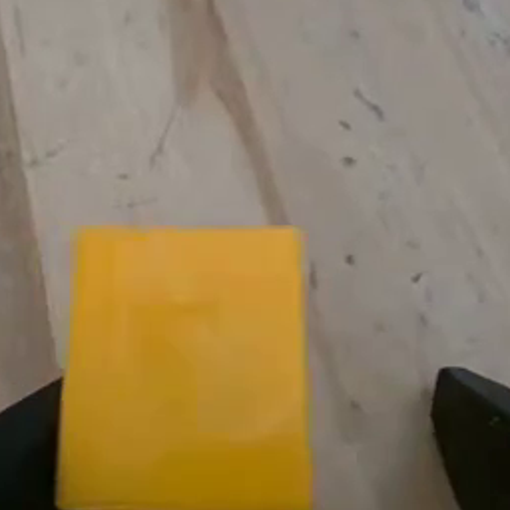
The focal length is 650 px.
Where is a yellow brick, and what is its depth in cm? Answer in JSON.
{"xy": [186, 379], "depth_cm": 7.8}
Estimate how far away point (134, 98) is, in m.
0.14
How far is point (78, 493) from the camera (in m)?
0.08
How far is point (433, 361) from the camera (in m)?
0.12
